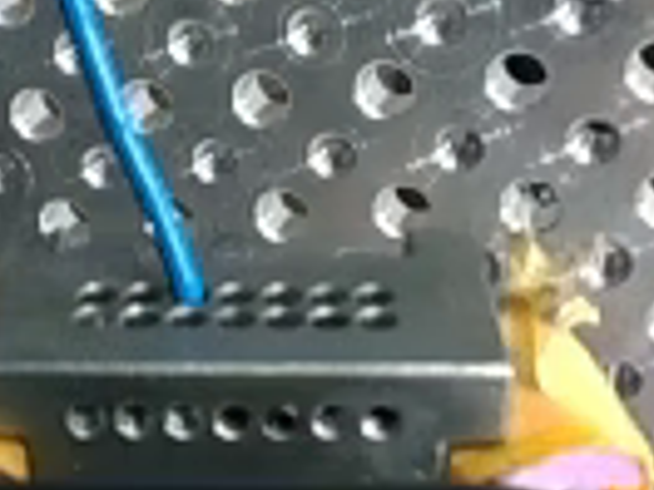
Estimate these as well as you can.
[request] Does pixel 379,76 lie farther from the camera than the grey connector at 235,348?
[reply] yes
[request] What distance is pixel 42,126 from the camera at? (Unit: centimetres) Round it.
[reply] 25 centimetres
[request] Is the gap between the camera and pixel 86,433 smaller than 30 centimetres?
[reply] yes
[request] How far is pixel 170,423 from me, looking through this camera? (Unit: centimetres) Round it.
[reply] 12 centimetres
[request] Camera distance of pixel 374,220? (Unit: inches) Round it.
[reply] 9 inches
